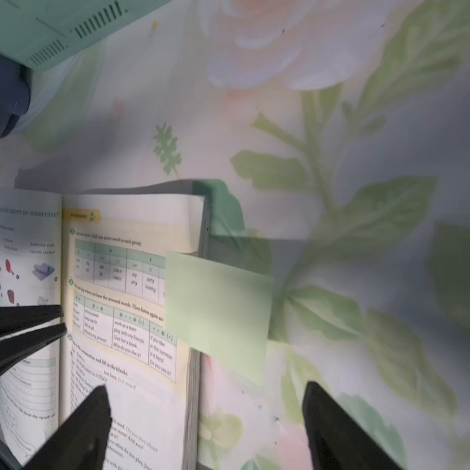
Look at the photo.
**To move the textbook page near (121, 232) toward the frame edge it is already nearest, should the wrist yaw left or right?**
right

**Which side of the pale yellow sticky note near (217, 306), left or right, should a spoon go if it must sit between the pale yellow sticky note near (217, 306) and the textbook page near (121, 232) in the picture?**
left

